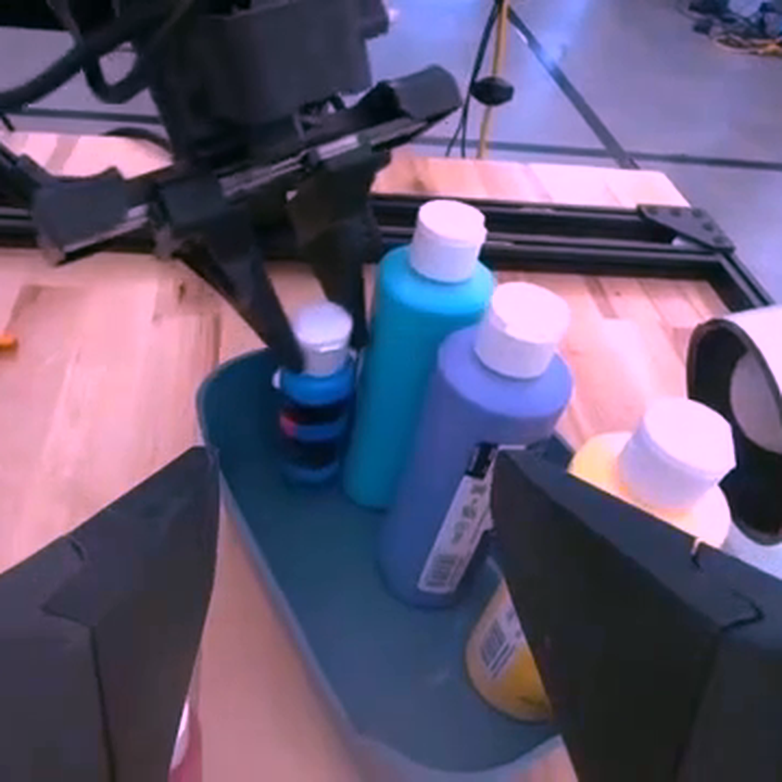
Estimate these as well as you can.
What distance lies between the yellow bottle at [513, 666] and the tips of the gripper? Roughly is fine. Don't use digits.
twenty centimetres

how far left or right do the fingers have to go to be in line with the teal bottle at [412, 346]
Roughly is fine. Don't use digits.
right three centimetres

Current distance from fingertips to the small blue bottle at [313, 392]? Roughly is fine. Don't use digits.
twenty centimetres

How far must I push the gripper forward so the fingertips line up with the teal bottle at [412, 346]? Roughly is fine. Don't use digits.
eighteen centimetres

